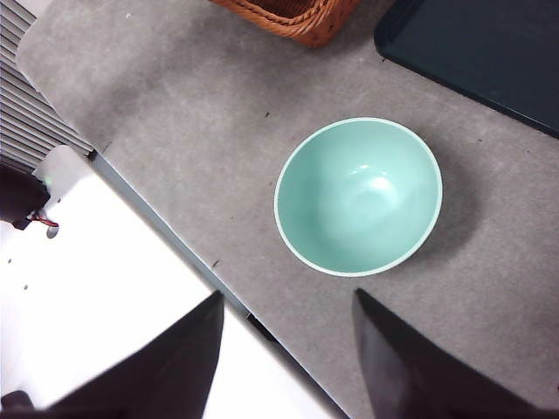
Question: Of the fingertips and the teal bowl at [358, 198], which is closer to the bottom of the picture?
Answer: the fingertips

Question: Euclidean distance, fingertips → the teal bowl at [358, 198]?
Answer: approximately 22.1 centimeters

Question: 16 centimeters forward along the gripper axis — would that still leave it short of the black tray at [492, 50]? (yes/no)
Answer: yes

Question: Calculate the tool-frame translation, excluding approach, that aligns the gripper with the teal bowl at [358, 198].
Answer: right 6.0 centimeters, down 4.1 centimeters

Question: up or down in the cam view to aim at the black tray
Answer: up

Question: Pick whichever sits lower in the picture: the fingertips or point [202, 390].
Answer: point [202, 390]

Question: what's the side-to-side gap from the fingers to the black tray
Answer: right 17.0 centimeters

